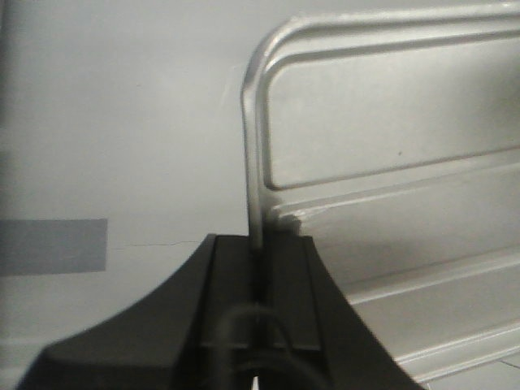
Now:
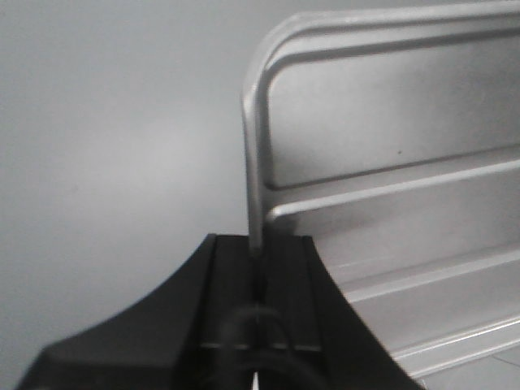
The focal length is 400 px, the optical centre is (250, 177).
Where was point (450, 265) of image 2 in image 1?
[452, 265]
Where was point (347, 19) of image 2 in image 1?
[346, 18]
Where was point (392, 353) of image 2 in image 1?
[394, 356]
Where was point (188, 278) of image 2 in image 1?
on the gripper
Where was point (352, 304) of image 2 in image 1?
[353, 305]
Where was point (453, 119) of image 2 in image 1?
[454, 117]
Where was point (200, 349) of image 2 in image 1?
on the gripper
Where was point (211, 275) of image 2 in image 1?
on the gripper
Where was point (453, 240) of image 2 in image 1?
[455, 240]
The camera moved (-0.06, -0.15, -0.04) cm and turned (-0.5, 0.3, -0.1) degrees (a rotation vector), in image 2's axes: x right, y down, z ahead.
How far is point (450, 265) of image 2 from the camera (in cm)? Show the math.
In image 1: (452, 265)
Lens distortion: small
Without the rotation = (452, 265) rotated by (0.5, -0.3, 0.1) degrees = (449, 261)
Parallax in y = 261 - 265 = -4 px, too small to triangulate
Estimated depth ≈ 17.8 cm
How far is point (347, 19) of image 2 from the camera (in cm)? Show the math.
In image 1: (346, 18)
Lens distortion: small
Without the rotation = (346, 18) rotated by (0.5, -0.3, 0.1) degrees = (344, 14)
Parallax in y = 14 - 19 = -5 px, too small to triangulate
Estimated depth ≈ 12.1 cm
